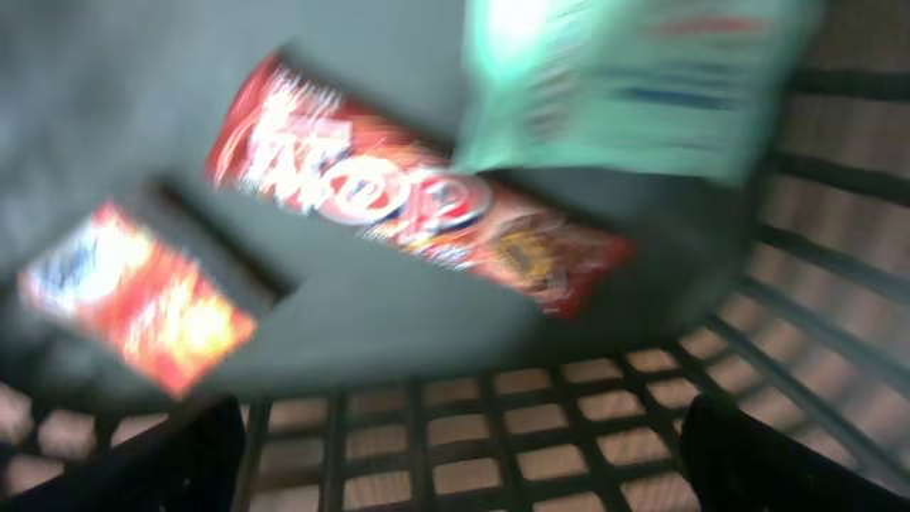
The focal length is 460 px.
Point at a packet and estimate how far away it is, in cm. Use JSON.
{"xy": [310, 151], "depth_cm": 17.6}
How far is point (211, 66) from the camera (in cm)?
17.3
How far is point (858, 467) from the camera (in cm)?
17.4
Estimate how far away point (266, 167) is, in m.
0.177
